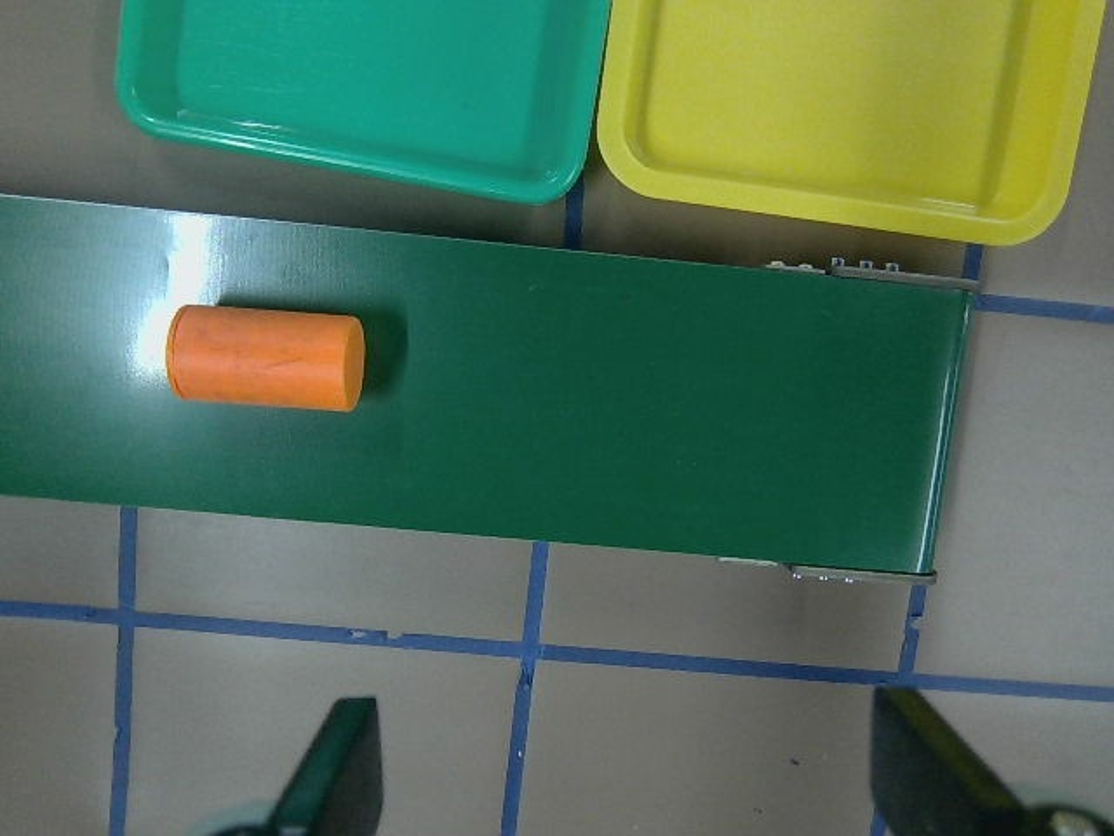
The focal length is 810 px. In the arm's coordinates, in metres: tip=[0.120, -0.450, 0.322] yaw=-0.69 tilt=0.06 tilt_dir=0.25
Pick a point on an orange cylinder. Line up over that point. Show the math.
Orange cylinder: at (234, 356)
Where the gripper would land: (569, 497)
Error right in the image ≈ -0.156 m
Error up in the image ≈ 0.076 m
Image right, in the arm's axes = (cos(yaw), sin(yaw)) = (cos(-0.69), sin(-0.69)) = (0.771, -0.637)
Image up, in the arm's axes = (-sin(yaw), cos(yaw)) = (0.637, 0.771)
Move = error right × image right + error up × image up = -0.156 × (0.771, -0.637) + 0.076 × (0.637, 0.771) = (-0.072, 0.158) m
New position = tip + move = (0.120, -0.450) + (-0.072, 0.158) = (0.048, -0.292) m
Distance to move = √((-0.072)² + 0.158²) = 0.174 m
Lined up already (within 0.02 m)? 0.174 ≥ 0.02, so no
